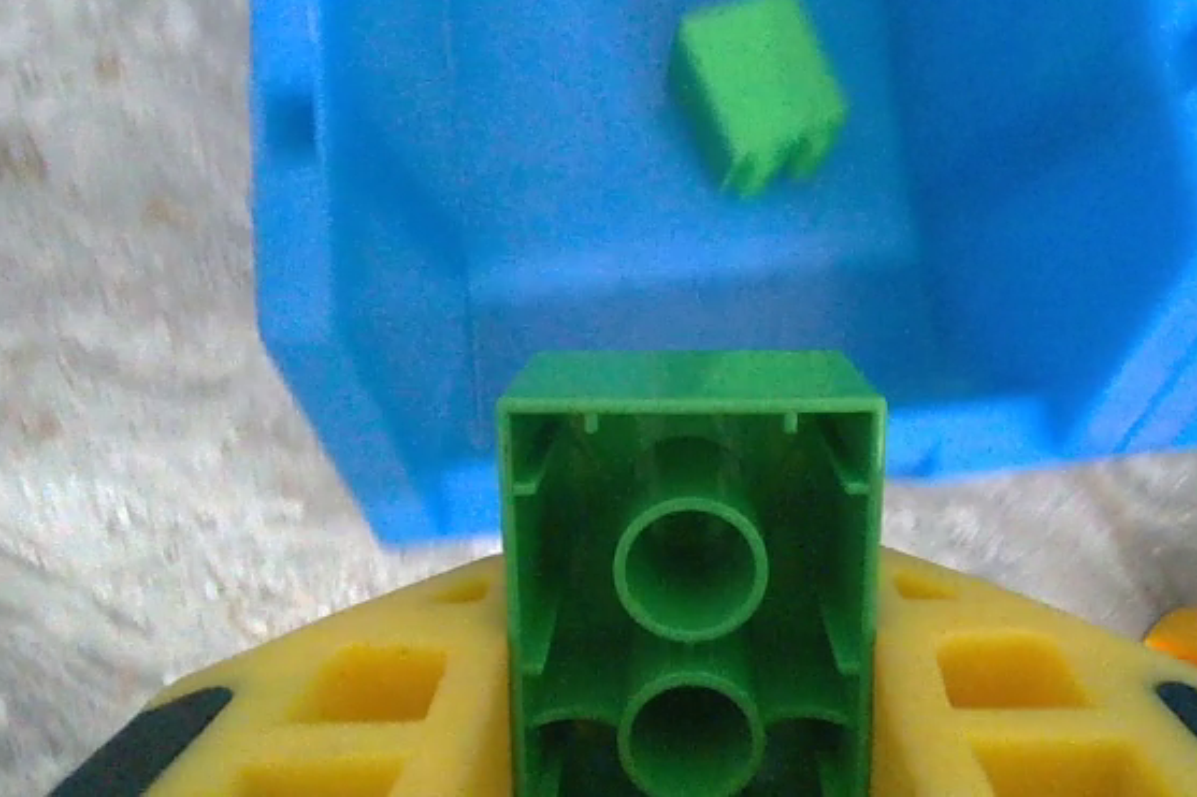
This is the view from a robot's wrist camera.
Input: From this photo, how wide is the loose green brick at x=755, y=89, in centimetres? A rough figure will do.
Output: My estimate is 4 centimetres.
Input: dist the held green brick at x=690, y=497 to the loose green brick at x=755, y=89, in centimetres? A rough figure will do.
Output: Around 15 centimetres.
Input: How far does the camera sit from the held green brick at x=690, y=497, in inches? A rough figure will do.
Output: Roughly 3 inches from the viewpoint.
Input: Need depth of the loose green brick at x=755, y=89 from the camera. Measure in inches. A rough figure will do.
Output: It's roughly 8 inches from the lens.
